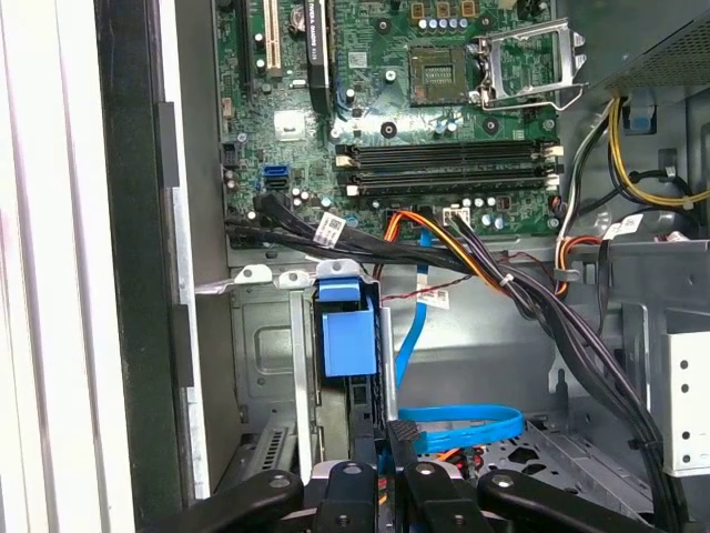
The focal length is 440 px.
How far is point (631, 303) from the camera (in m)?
0.254
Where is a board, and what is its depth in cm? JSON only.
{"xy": [272, 127], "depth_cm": 31.5}
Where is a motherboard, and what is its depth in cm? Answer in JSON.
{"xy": [353, 116], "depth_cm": 31.7}
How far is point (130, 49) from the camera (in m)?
0.158
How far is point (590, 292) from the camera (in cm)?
27.8
